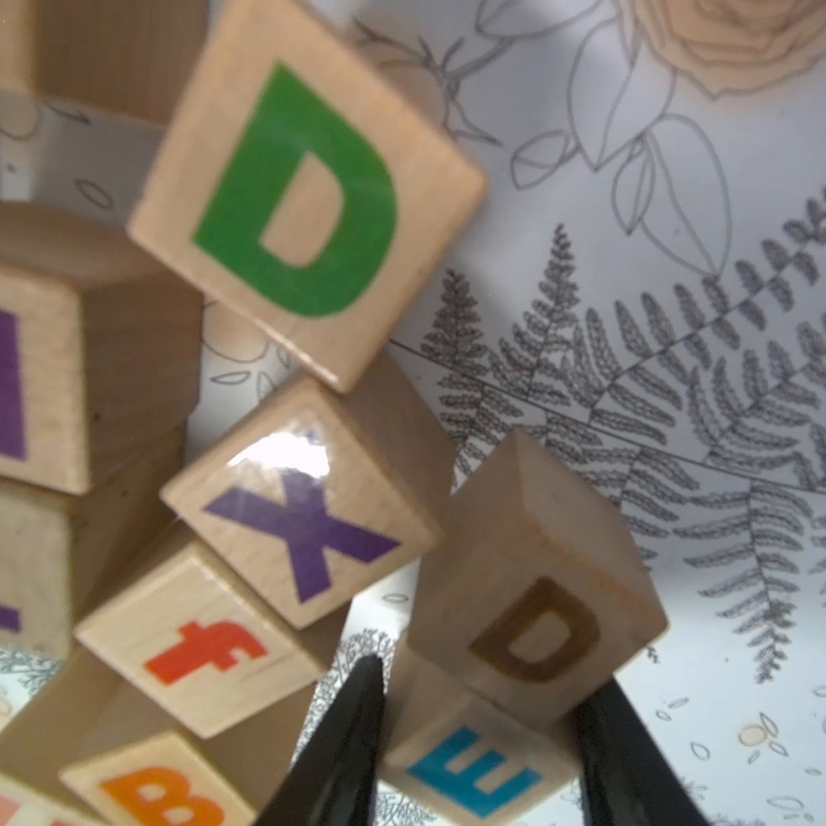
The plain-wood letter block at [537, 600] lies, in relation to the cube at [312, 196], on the right side of it in the image.
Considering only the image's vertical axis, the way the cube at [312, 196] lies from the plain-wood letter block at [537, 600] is up.
